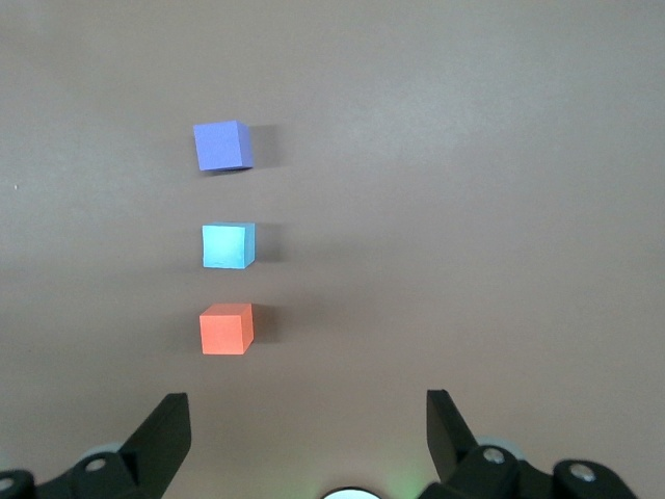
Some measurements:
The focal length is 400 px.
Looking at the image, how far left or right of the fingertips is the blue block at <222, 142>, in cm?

13.6 cm to the left.

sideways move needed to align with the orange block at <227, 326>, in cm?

Around 14.3 cm to the left.

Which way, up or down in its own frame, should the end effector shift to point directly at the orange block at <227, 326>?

Move the gripper down.

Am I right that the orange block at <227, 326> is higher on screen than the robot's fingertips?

Yes.

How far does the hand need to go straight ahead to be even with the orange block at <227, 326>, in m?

That'd be 0.415 m.

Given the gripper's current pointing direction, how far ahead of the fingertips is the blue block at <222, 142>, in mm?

Looks like 396 mm.

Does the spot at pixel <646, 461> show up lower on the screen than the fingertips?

Yes.

